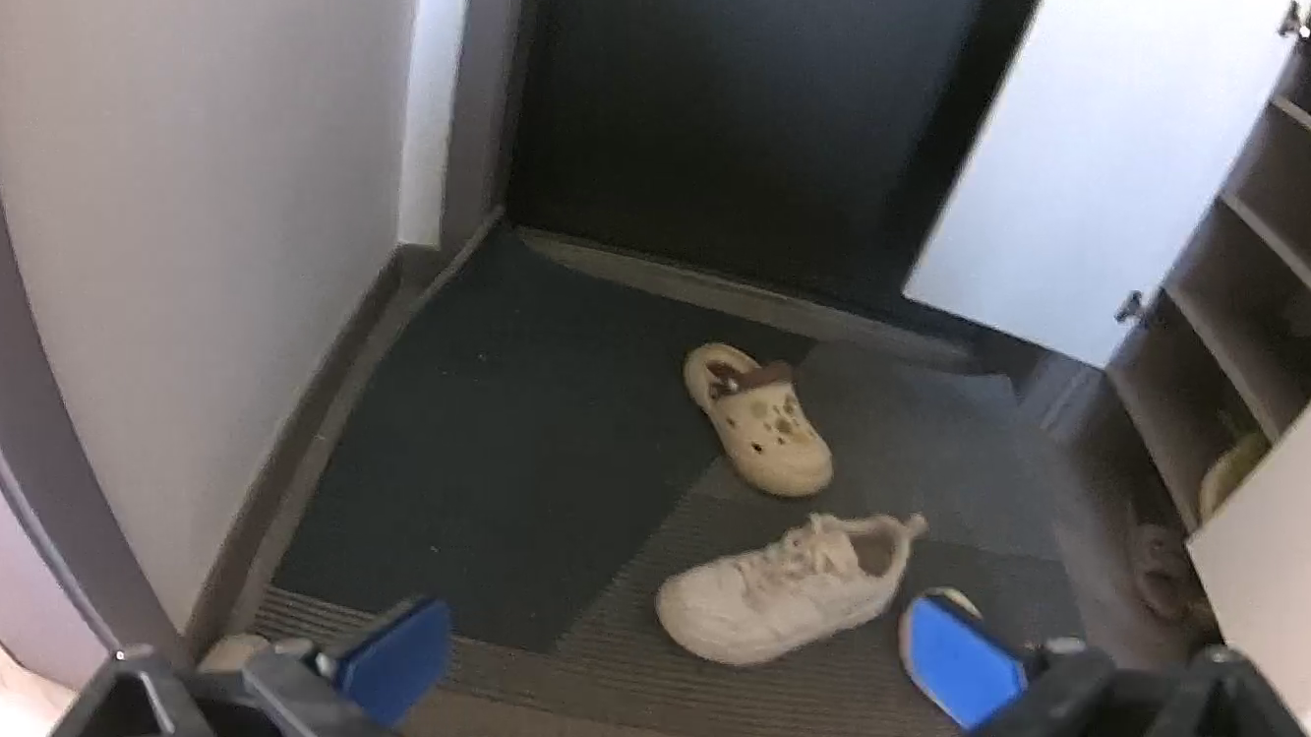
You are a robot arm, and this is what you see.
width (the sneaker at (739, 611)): 11.4 centimetres
